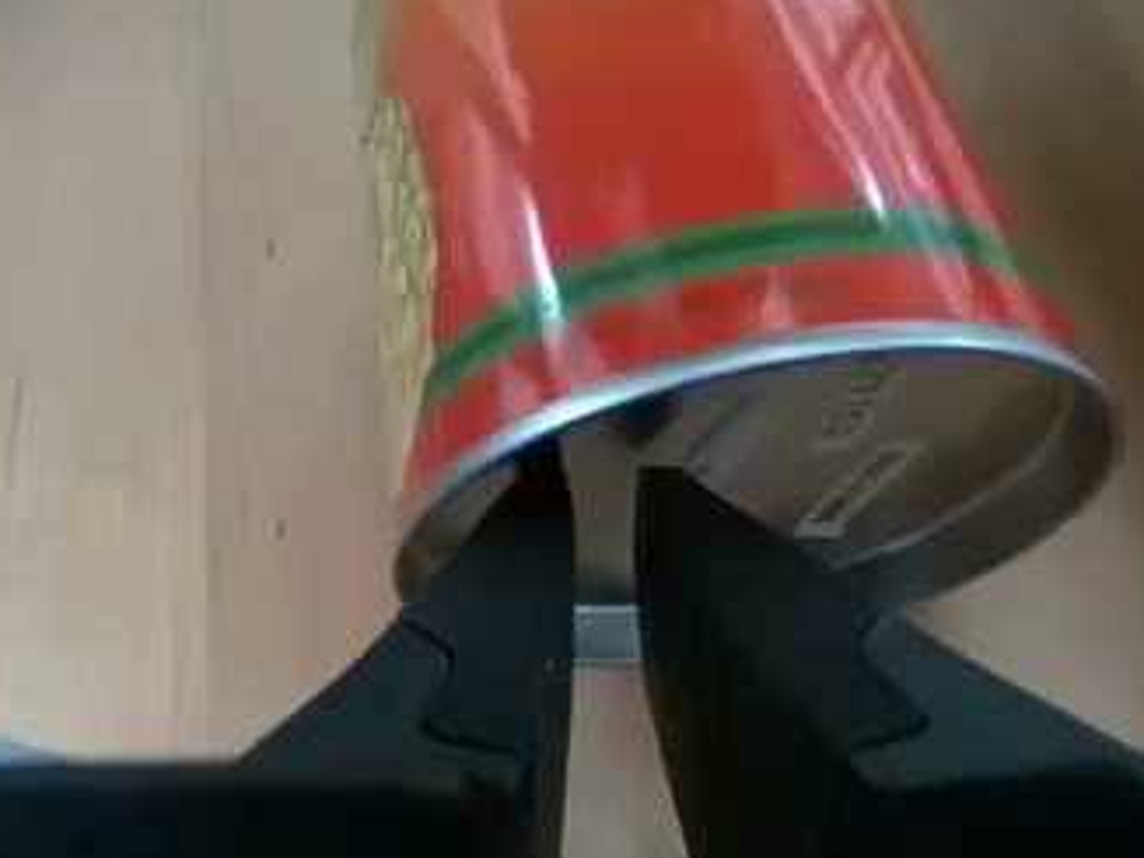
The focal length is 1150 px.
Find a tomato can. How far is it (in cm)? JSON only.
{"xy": [711, 288], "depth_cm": 9.3}
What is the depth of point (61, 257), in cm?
18.1
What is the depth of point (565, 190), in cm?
10.1
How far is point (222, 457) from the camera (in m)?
0.158
